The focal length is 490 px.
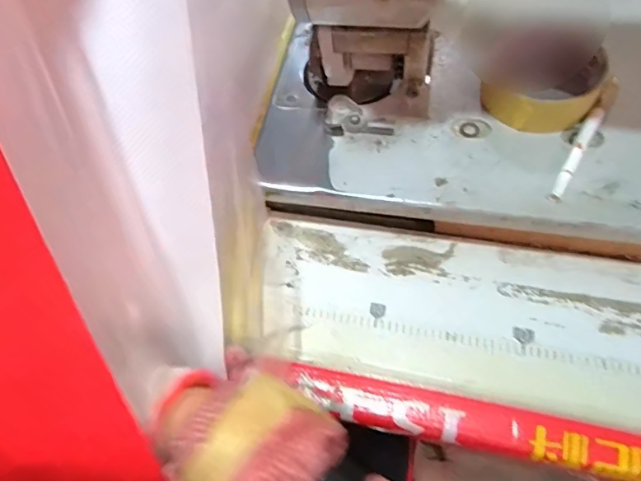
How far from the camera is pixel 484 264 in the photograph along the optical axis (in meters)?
0.362

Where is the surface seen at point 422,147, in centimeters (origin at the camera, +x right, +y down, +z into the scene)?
(7.4, -6.7, 35.3)

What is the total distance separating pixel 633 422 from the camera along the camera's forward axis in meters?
0.299

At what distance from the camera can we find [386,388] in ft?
1.061

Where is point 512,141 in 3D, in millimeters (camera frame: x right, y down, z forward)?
(137, -71, 346)

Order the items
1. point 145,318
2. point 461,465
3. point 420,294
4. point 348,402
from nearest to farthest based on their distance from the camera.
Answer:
point 145,318
point 348,402
point 420,294
point 461,465

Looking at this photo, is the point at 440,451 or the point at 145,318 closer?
the point at 145,318

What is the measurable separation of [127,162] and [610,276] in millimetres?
330

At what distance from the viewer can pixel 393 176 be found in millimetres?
344

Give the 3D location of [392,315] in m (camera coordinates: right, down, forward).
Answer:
(0.052, 0.054, 0.350)

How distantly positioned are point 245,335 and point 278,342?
0.91 inches

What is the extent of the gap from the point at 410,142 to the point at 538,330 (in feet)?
0.523

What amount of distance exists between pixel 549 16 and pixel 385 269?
0.704 ft

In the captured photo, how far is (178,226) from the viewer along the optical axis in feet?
0.956

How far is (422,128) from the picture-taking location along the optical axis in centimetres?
36.2

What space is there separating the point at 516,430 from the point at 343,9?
0.914ft

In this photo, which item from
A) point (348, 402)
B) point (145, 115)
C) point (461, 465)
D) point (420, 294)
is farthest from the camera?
point (461, 465)

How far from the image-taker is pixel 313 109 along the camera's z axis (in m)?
0.383

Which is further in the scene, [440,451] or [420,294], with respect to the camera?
[440,451]

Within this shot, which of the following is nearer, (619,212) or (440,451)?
(619,212)

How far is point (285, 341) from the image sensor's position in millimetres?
346

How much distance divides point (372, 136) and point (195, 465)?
0.807ft

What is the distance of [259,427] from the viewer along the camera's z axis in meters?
0.242
